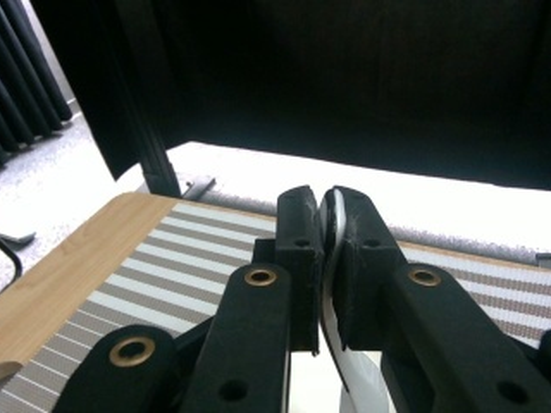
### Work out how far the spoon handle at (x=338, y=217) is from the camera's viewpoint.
Somewhere near 9.4 centimeters.

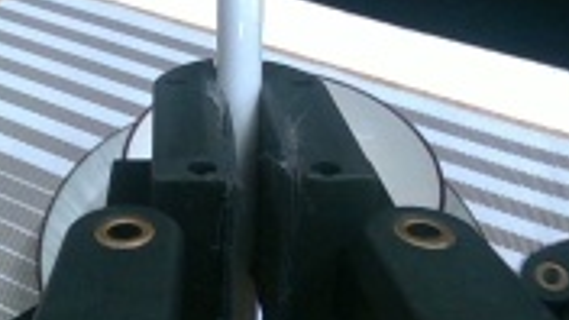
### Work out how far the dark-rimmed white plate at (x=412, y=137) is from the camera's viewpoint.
Somewhere near 28.5 centimeters.

